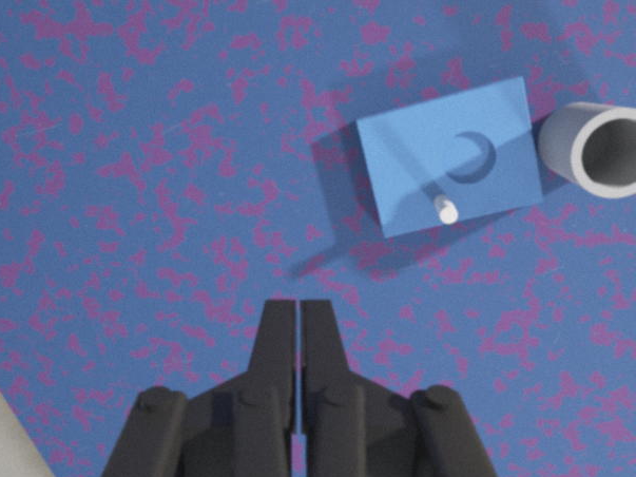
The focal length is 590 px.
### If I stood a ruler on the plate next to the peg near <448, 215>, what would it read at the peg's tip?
29 mm

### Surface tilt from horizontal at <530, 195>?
0 deg

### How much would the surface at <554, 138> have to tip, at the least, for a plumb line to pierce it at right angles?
89 deg

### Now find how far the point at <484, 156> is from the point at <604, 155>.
58 mm

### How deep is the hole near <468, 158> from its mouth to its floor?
3 mm

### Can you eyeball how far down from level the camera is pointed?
74 deg

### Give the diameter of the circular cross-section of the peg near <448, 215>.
8 mm

